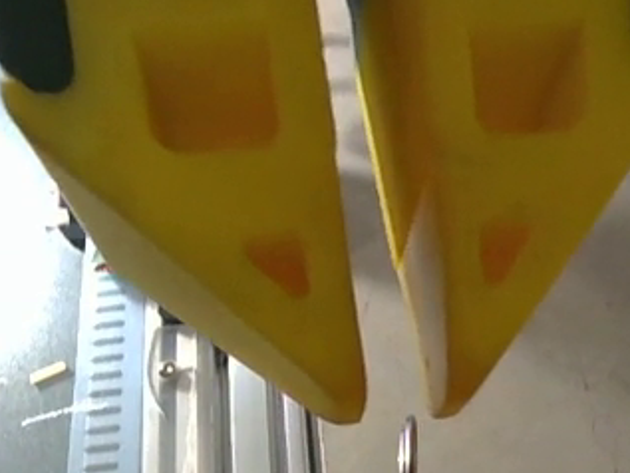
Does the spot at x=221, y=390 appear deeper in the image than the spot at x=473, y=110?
Yes.
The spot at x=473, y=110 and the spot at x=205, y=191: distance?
About 2.4 cm.
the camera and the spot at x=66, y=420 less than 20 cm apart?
No.
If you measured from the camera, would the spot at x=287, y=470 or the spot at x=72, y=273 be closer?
The spot at x=287, y=470.
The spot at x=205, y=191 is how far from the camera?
About 6.6 cm.
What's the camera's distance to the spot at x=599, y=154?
About 6.8 cm.
